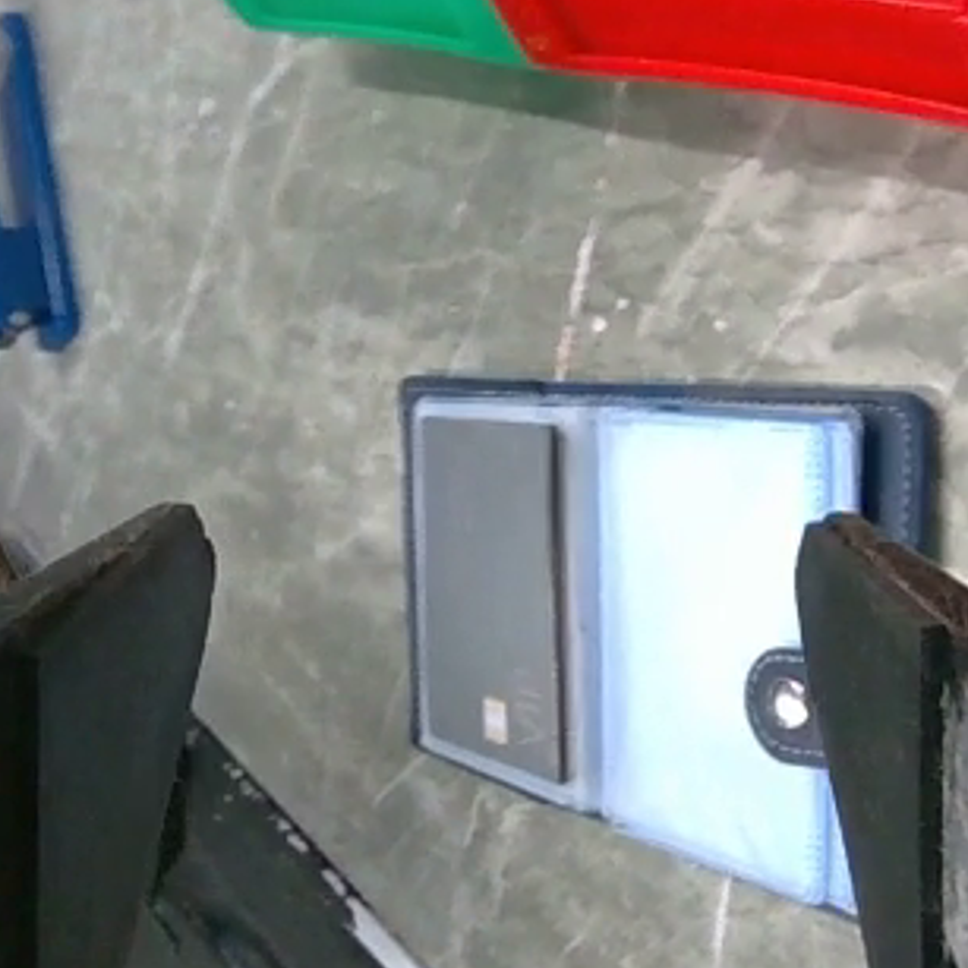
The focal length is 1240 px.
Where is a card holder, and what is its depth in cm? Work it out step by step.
Location: (600, 531)
Endpoints: (652, 841), (670, 387)
Span in the image = √((670 − 652)² + (841 − 387)²) = 454 px
Real span ≈ 10.1 cm
Distance = focal length × real span ÷ span in the image = 1240 × 10.1 ÷ 454 = 27.6 cm
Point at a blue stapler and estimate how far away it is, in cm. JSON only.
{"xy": [11, 266], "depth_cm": 50.0}
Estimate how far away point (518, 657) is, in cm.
30.7
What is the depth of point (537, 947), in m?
0.316
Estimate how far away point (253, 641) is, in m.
0.414
